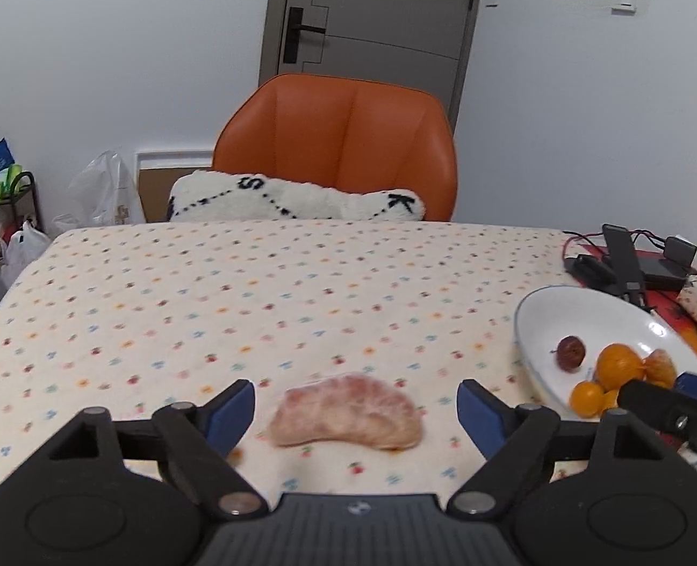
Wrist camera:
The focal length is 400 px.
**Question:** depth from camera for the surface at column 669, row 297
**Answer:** 45.4 cm.

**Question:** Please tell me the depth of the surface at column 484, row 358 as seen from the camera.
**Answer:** 29.7 cm.

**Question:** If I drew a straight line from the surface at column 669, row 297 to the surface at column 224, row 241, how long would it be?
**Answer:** 61.3 cm.

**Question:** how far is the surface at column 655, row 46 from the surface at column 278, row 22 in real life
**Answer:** 132.0 cm.

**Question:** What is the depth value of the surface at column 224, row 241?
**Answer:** 40.9 cm.

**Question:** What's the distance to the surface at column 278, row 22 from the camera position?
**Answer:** 131.2 cm.

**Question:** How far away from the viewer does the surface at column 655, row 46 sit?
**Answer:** 68.6 cm.

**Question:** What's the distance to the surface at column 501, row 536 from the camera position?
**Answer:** 4.9 cm.

